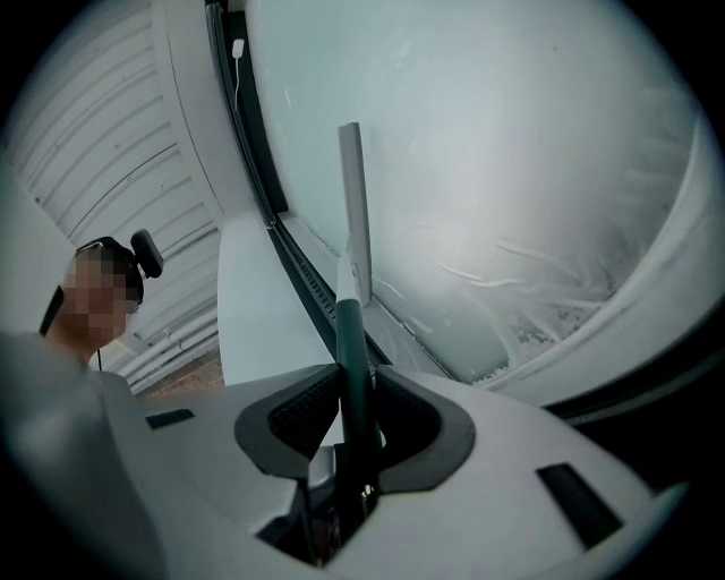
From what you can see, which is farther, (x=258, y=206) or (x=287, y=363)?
(x=258, y=206)

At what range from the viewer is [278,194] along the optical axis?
56.0 centimetres

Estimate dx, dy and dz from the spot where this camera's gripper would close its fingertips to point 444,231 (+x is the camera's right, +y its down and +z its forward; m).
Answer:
(0.072, -0.096, 0.018)

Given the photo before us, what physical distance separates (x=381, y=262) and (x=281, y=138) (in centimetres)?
42.2

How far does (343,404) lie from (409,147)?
0.188 metres

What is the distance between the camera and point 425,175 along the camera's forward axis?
0.113m

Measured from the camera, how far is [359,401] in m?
0.092

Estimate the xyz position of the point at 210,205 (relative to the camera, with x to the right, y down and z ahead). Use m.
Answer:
(-1.109, -0.588, 0.941)

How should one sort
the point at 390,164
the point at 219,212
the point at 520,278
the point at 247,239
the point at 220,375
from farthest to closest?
1. the point at 220,375
2. the point at 219,212
3. the point at 247,239
4. the point at 390,164
5. the point at 520,278

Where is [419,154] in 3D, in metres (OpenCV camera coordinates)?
(0.043, -0.098, 0.106)

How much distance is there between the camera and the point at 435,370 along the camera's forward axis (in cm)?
21.3

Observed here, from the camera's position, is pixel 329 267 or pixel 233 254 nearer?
pixel 329 267

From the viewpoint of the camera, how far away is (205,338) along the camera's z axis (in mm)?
1317

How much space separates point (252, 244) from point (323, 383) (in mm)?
735

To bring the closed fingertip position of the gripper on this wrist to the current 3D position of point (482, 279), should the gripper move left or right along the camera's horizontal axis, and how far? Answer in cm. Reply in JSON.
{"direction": "right", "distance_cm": 9.7}

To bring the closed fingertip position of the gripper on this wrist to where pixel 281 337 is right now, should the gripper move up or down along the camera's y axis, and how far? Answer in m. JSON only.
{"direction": "down", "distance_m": 0.061}

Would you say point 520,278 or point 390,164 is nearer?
point 520,278

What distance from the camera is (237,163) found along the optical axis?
0.851 meters

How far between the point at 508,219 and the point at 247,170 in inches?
26.17

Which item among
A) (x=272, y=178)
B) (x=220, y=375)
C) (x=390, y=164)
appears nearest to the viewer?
(x=390, y=164)

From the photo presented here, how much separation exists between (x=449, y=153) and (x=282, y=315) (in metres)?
0.422

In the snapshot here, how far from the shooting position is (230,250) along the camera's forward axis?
24.52 inches

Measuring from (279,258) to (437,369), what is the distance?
0.542 metres

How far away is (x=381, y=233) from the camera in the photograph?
20.0 cm

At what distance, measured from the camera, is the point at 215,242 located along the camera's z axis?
1.263 meters

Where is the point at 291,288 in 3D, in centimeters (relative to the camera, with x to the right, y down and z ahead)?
(-19.0, 0.6, 44.5)

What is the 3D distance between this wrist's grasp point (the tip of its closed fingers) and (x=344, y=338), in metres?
0.020
